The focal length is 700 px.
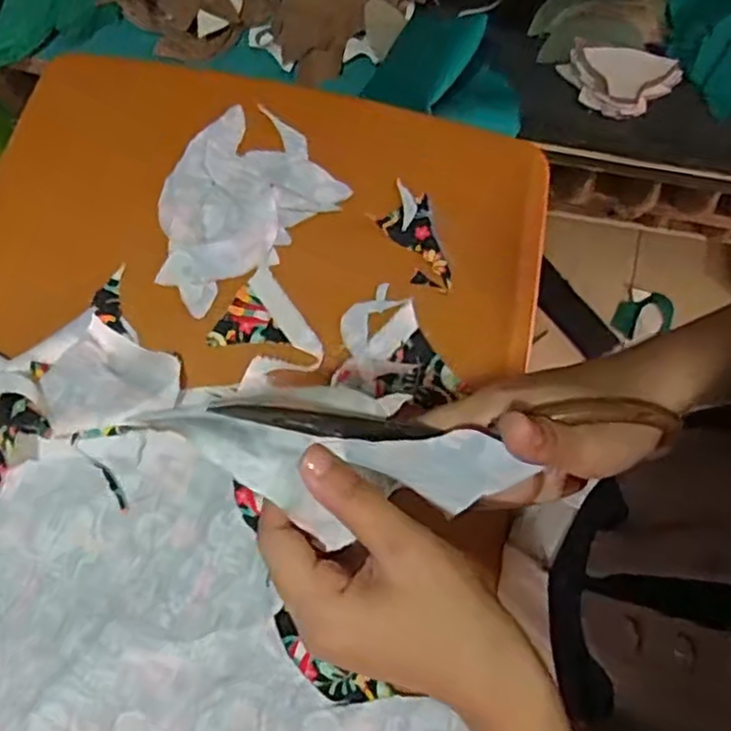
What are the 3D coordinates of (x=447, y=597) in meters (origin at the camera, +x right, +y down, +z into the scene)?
(0.029, 0.082, 0.255)

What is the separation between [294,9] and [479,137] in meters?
0.277

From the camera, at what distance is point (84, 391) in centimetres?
51.5

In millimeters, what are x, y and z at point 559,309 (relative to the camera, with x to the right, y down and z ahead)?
(347, -103, 1275)

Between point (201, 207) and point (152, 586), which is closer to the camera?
point (152, 586)

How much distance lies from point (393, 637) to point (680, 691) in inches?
4.28

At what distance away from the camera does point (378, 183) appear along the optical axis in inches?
23.19

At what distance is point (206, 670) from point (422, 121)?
473 mm

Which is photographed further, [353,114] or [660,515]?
[353,114]

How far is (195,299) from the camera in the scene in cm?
56.3

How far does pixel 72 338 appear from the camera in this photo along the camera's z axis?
1.759 feet

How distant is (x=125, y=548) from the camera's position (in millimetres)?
514

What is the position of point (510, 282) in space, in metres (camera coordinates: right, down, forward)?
(0.117, -0.068, 0.575)

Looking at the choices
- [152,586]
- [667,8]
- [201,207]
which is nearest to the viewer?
[152,586]

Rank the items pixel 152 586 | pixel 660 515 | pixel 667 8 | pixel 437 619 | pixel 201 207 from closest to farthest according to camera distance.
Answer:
pixel 437 619 → pixel 660 515 → pixel 152 586 → pixel 201 207 → pixel 667 8

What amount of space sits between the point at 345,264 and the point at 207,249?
11.6 cm

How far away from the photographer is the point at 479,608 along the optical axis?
25.8 cm

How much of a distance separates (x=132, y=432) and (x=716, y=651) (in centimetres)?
41.3

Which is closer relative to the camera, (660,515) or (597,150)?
(660,515)

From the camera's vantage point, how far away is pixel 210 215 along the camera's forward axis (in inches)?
22.69

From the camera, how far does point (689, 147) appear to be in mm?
706

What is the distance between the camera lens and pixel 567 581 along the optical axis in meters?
0.394

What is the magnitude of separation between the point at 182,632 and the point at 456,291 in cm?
33.3
